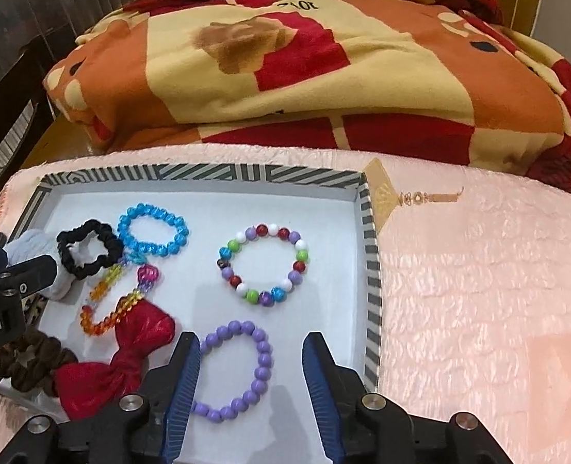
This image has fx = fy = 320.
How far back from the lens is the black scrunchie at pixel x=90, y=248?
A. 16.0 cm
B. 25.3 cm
B. 25.3 cm

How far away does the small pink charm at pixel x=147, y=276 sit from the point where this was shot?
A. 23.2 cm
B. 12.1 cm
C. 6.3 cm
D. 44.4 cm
A. 23.2 cm

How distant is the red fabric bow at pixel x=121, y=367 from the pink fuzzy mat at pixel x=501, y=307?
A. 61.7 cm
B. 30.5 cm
B. 30.5 cm

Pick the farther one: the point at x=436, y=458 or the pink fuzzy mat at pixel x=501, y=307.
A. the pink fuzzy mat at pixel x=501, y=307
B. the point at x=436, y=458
A. the pink fuzzy mat at pixel x=501, y=307

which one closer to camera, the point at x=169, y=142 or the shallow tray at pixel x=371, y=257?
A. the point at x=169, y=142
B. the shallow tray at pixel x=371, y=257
B. the shallow tray at pixel x=371, y=257

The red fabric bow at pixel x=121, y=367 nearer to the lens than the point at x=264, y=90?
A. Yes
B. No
A. Yes

